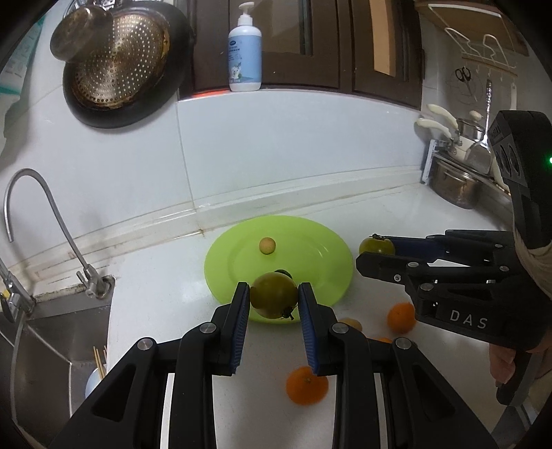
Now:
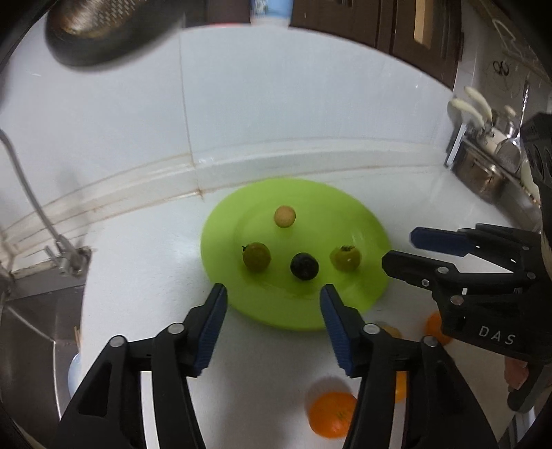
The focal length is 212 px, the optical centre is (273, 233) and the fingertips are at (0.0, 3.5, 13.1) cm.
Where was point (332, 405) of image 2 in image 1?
[302, 375]
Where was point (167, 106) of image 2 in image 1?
[171, 164]
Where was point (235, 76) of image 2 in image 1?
[222, 136]
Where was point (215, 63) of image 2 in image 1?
[205, 127]
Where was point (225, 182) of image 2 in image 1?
[221, 222]
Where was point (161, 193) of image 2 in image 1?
[170, 233]
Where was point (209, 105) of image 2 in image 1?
[204, 162]
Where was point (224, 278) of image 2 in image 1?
[225, 295]
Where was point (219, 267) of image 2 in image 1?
[220, 286]
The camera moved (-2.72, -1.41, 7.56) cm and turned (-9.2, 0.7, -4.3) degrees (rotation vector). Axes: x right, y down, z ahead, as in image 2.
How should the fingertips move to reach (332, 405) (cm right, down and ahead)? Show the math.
Match in image 1: (302, 375)
Lens distortion: too large to triangulate
Depth by eye: about 10.9 cm
Right of the camera: about 4.2 cm
Down from the camera: about 12.1 cm
From the fingertips = (right, down, depth) - fingertips = (4.2, 12.1, 10.9) - (0.0, 3.5, 13.1) = (4.2, 8.6, -2.2) cm
Would closing now pinch that exact spot? no
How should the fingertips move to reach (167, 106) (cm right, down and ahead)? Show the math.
Match in image 1: (171, 164)
Lens distortion: too large to triangulate
Depth by eye: about 21.7 cm
Right of the camera: about -13.8 cm
Down from the camera: about -16.6 cm
From the fingertips = (right, down, depth) - fingertips = (-13.8, -16.6, 21.7) - (0.0, 3.5, 13.1) = (-13.8, -20.1, 8.6) cm
Would closing now pinch that exact spot? no
